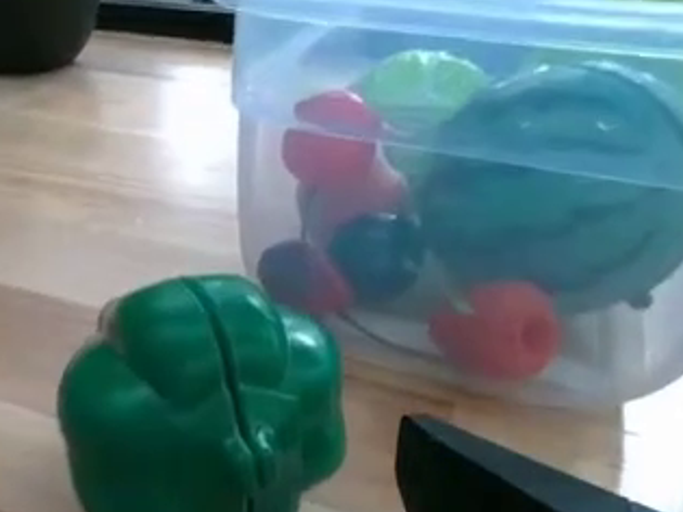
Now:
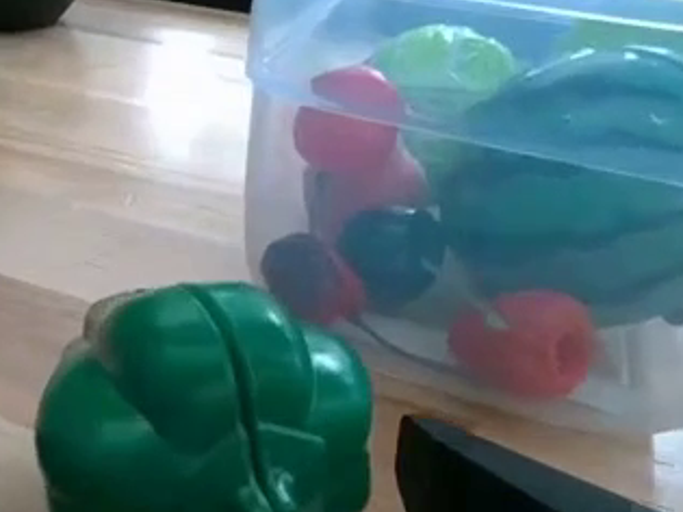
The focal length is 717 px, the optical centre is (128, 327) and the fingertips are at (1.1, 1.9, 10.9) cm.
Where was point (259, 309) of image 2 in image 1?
[240, 294]
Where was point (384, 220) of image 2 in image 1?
[369, 226]
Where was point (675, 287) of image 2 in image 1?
[629, 273]
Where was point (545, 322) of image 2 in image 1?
[509, 307]
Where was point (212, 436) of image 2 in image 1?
[201, 395]
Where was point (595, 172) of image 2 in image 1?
[547, 172]
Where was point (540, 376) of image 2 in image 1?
[510, 358]
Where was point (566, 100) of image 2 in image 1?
[521, 111]
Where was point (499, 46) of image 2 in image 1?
[472, 67]
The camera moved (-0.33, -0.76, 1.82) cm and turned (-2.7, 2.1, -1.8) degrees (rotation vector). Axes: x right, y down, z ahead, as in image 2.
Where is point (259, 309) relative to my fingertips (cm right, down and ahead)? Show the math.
Match in image 1: (240, 294)
Lens distortion: small
With the camera's turn undone = (240, 294) rotated by (2.7, -2.1, 1.8) degrees = (215, 263)
Parallax in y = 263 - 309 = -46 px
Pixels from centre = 263 - 327 = -64 px
Depth = (focal length * move down - pixels from centre * move ahead) / parallax = (717 * (-0.76) - (-64) * 1.82) / (-46) = (-544.92 - (-116.48)) / (-46) = -428.44 / (-46) = 9.3 cm
Right of the camera = (x - centre x) * depth / focal length = (259 - 128) * 9.3 / 717 = 1.7 cm
Down from the camera = (y - centre y) * depth / focal length = (309 - 327) * 9.3 / 717 = -0.2 cm
From the fingertips = (right, down, depth) - fingertips = (1.7, -0.2, 9.3) - (1.1, 1.9, 10.9) = (0.6, -2.1, -1.6) cm
Between the fingers? no
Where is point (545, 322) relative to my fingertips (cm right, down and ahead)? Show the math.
Match in image 1: (509, 307)
Lens distortion: small
With the camera's turn undone = (509, 307) rotated by (2.7, -2.1, 1.8) degrees = (478, 285)
Parallax in x = 478 - 545 = -67 px
Pixels from centre = 478 - 128 = 350 px
Depth = (focal length * move right - pixels from centre * move ahead) / parallax = (717 * (-0.33) - 350 * 1.82) / (-67) = (-236.61 - 637) / (-67) = -873.61 / (-67) = 13.0 cm
Right of the camera = (x - centre x) * depth / focal length = (545 - 128) * 13.0 / 717 = 7.6 cm
Down from the camera = (y - centre y) * depth / focal length = (322 - 327) * 13.0 / 717 = -0.1 cm
From the fingertips = (right, down, depth) - fingertips = (7.6, -0.1, 13.0) - (1.1, 1.9, 10.9) = (6.5, -2.0, 2.1) cm
Between the fingers? no
